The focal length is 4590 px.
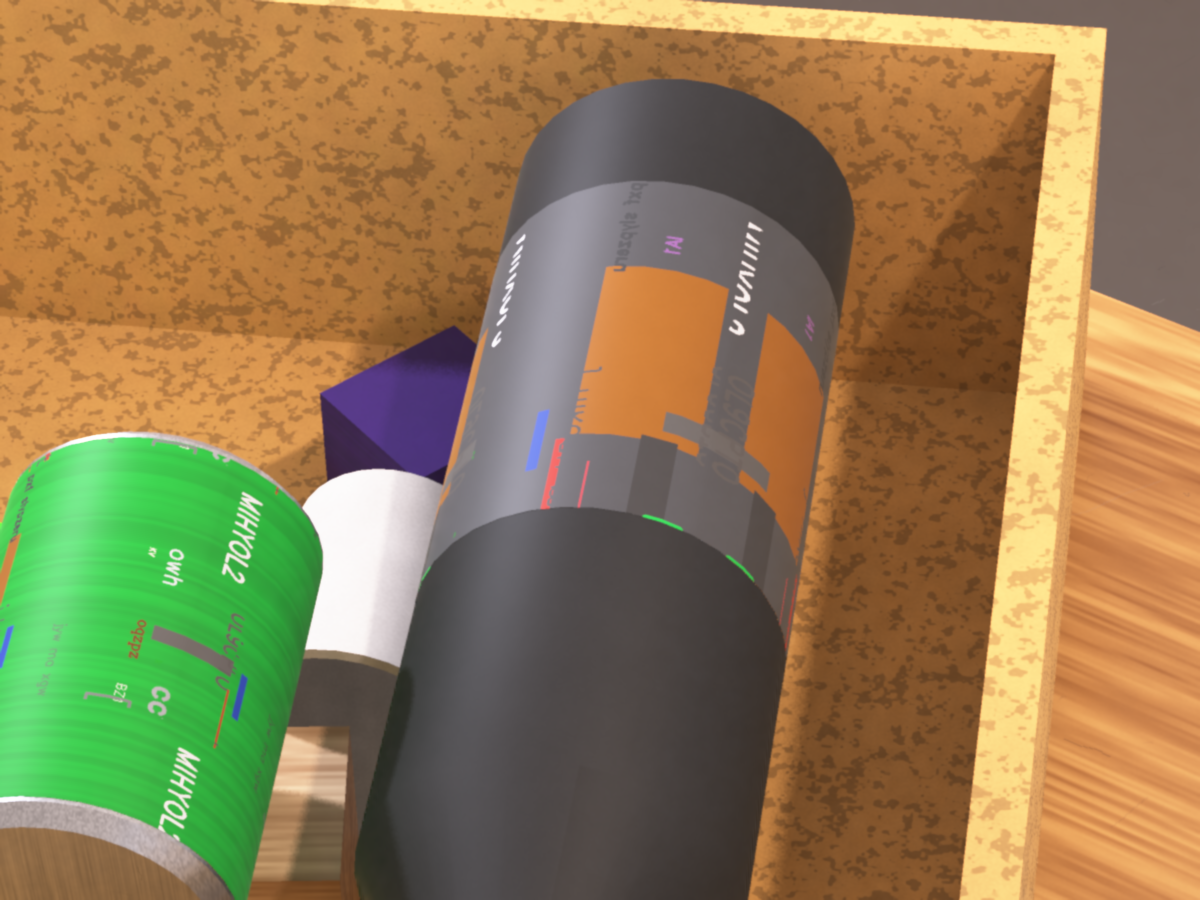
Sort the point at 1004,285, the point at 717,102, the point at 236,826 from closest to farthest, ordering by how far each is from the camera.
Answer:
1. the point at 236,826
2. the point at 717,102
3. the point at 1004,285

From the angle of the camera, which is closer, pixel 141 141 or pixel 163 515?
pixel 163 515

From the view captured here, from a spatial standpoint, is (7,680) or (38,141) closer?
(7,680)

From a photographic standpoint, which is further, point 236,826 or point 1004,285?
point 1004,285

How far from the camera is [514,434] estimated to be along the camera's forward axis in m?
1.071

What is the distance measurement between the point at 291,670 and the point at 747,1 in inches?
74.12

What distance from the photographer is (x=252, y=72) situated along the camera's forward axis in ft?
4.014

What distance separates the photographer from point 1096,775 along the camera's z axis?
1.157m

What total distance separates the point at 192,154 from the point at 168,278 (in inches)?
1.81

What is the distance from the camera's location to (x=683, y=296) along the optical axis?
1.096 metres

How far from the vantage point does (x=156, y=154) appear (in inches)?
49.10

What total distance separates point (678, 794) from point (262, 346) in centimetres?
32.6

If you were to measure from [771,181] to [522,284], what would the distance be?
0.069m

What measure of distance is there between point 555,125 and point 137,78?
0.434 ft

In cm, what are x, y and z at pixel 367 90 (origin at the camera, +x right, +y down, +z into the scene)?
(-6.2, -9.6, 122.2)

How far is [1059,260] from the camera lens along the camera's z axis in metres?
1.120

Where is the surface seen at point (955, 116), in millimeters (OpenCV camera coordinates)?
(93, -87, 1200)

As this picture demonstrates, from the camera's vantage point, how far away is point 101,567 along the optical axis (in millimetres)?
1006

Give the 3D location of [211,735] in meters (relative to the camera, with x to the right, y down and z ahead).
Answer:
(-0.084, 0.062, 0.990)

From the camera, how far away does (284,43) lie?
1.215 metres

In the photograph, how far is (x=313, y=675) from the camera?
3.814 feet

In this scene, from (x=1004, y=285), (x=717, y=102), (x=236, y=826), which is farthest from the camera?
(x=1004, y=285)

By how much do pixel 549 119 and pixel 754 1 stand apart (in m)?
1.669
